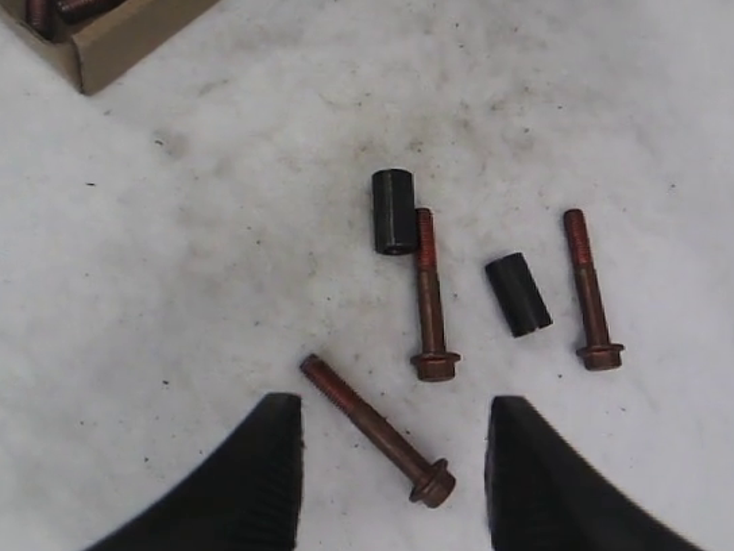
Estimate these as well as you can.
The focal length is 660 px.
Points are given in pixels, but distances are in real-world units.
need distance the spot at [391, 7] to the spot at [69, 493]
24.2 centimeters
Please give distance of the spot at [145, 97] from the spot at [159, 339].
Close to 9.8 centimeters.
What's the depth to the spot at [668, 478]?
29.1 centimeters or so.
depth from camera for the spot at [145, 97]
About 27.1 centimeters.
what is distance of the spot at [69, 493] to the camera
The camera is 23.3 centimeters from the spot at [69, 493].
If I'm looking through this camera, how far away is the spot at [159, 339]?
Around 25.1 centimeters.
